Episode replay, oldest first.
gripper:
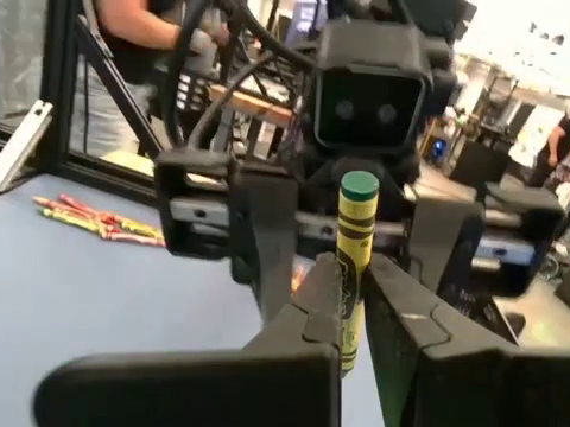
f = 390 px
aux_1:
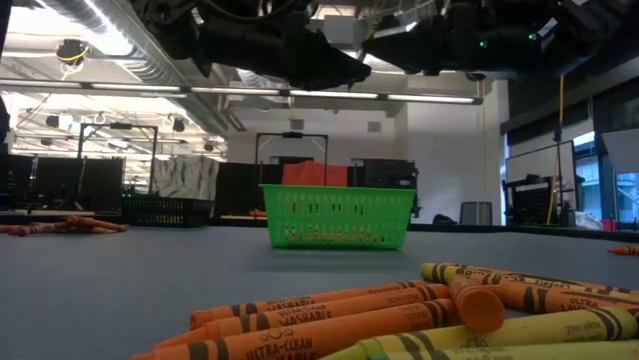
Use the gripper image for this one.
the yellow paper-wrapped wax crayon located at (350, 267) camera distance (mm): 98
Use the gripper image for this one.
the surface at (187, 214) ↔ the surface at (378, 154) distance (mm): 96
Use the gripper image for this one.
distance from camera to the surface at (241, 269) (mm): 178
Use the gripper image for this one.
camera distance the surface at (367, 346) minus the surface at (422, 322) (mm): 400
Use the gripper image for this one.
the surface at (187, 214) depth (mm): 187
